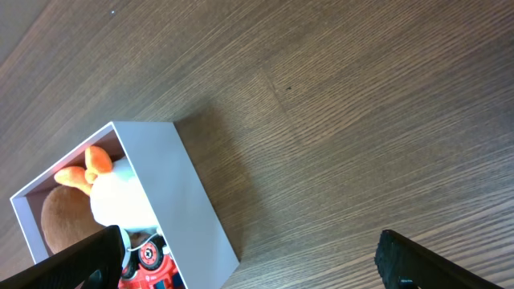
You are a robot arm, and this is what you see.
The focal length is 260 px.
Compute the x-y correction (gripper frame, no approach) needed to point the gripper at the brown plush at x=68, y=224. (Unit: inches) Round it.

Left by 8 in, down by 5 in.

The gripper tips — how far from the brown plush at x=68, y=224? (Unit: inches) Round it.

Approx. 11 in.

